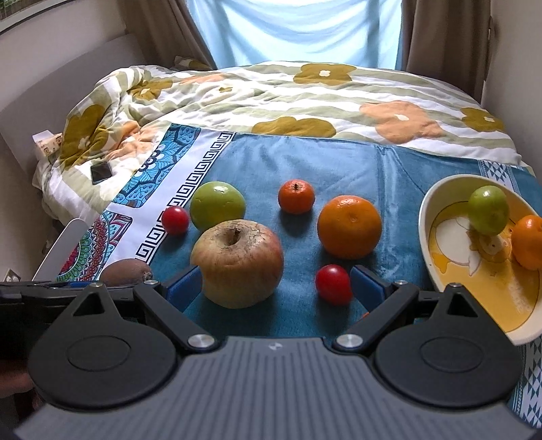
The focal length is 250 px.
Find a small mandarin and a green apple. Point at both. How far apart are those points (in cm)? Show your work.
Small mandarin: pixel (296, 196), depth ~ 25.2 cm
Green apple: pixel (217, 204), depth ~ 23.2 cm
Difference in the image plane ~ 7.5 cm
Depth difference = 25.2 - 23.2 = 2.0 cm
Distance = sqrt(difference in the image plane**2 + depth difference**2) = sqrt(7.5**2 + 2.0**2) = 7.8 cm
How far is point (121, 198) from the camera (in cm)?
31.9
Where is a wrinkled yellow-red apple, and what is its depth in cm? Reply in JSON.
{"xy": [236, 262], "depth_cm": 16.9}
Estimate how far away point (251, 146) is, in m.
0.366
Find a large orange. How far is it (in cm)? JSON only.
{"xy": [349, 226], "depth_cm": 19.9}
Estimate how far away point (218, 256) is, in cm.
17.4
